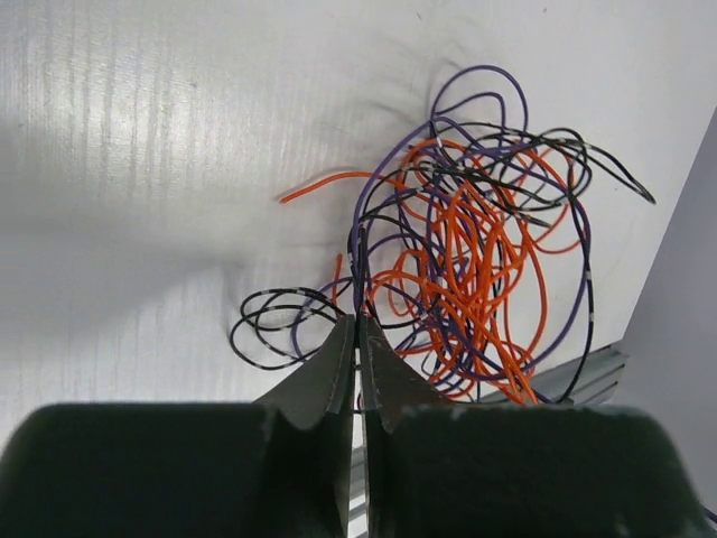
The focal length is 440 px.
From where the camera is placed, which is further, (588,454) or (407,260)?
(407,260)

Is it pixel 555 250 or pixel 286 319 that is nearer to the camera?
pixel 286 319

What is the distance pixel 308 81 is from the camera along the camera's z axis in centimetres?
15.8

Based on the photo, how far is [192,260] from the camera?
0.153 meters

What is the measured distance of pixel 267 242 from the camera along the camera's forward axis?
0.557 ft

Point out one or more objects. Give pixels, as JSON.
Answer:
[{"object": "cables", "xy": [471, 258]}]

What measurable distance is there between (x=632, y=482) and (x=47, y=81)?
0.469 ft

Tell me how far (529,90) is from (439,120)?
0.083 meters

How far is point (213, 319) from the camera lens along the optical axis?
0.546 feet

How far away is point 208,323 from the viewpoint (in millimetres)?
166

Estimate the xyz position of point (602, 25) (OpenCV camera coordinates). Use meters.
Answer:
(0.168, -0.166, 0.276)

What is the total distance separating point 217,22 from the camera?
5.23 inches

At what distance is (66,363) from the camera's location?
0.139 m

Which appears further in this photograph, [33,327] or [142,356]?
[142,356]

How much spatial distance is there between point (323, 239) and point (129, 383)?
91 millimetres

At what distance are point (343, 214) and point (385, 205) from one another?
2.0 cm

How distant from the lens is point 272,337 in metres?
0.188

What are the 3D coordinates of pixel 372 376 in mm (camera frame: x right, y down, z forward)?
(5, 20, 91)
